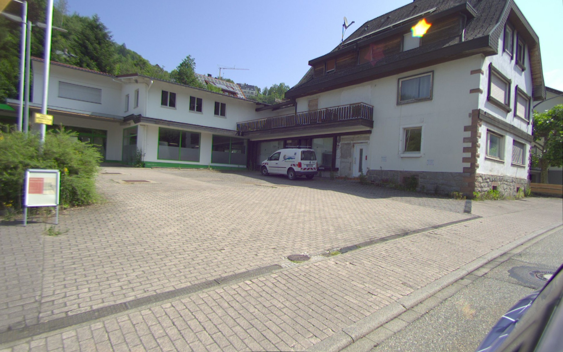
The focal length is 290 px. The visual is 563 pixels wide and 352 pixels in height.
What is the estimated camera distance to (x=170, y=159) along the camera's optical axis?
2267 centimetres

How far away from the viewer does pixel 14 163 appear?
18.9 ft

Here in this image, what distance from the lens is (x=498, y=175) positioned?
14757 millimetres

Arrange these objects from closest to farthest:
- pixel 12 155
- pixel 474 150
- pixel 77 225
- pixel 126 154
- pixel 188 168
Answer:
1. pixel 77 225
2. pixel 12 155
3. pixel 474 150
4. pixel 188 168
5. pixel 126 154

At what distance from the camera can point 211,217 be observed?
656 cm

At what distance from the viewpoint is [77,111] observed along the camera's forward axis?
2142cm

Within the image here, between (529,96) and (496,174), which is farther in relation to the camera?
(529,96)

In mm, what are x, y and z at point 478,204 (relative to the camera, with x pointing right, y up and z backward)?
(7930, -1200, -11520)

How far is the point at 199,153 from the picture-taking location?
24083mm

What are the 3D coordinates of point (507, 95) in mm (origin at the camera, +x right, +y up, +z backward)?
(12377, 4000, -15682)

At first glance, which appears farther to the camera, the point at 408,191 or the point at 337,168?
the point at 337,168

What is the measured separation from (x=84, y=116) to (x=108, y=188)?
16.1m

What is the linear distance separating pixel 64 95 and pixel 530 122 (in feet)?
112

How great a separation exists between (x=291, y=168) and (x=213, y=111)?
43.1 ft

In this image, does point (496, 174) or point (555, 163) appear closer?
point (496, 174)

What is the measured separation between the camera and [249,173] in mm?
21971

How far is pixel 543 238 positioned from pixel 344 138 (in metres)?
12.6

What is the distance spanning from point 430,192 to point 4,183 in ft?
50.7

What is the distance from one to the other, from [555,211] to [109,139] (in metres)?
30.0

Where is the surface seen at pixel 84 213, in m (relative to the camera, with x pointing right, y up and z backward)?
(-4.05, -0.83, -6.11)

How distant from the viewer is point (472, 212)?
9.59 m

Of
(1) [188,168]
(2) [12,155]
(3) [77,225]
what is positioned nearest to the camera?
(3) [77,225]

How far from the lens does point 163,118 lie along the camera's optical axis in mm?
22243
